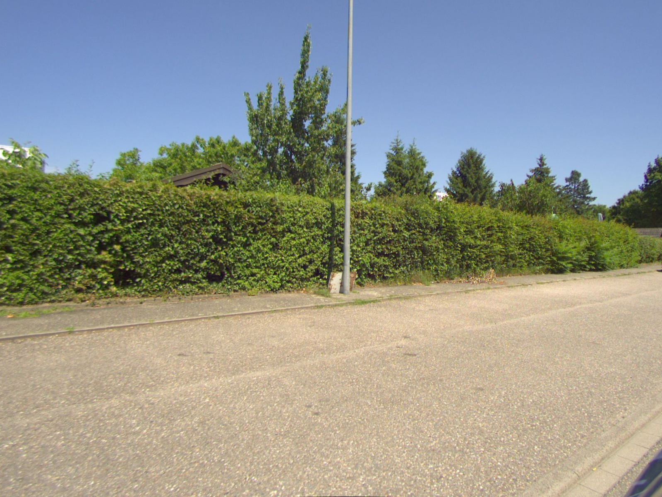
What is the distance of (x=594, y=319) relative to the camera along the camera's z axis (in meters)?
7.74

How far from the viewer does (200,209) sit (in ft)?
26.9

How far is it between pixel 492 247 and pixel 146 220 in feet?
37.1

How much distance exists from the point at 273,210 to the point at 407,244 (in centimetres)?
432

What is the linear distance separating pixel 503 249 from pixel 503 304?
642cm

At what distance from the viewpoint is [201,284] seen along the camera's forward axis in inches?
329

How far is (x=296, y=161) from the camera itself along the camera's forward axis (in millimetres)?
11946

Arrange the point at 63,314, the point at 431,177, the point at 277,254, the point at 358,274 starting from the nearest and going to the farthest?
the point at 63,314, the point at 277,254, the point at 358,274, the point at 431,177

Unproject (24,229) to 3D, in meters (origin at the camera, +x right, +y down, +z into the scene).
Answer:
(-4.78, -0.29, 6.59)

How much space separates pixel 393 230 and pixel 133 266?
659 centimetres

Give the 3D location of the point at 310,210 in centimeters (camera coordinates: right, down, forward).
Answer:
(-46, -85, 963)

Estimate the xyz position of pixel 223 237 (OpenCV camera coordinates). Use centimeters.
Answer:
(-222, -22, 859)

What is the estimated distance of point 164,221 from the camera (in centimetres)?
781

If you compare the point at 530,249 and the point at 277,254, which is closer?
the point at 277,254

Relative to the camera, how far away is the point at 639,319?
7.79 m

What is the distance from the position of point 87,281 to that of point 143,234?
1254 millimetres

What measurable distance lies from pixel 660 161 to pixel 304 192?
61.8 m

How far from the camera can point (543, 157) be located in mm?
51340

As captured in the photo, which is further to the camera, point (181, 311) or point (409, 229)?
point (409, 229)

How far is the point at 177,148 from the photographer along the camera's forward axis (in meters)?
19.4

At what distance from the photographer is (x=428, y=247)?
39.9 feet

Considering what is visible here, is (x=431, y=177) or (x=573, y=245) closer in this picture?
(x=573, y=245)

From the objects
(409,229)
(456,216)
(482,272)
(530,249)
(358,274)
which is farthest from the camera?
(530,249)
